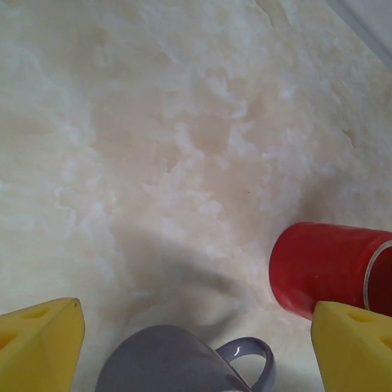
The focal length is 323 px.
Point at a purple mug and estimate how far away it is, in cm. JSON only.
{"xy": [161, 362], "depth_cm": 19.1}
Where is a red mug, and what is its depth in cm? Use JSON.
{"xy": [323, 268], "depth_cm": 24.5}
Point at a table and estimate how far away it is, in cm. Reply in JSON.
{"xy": [103, 122], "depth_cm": 22.2}
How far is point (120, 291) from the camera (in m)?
0.225
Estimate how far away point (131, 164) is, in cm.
23.1
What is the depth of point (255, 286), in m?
0.282
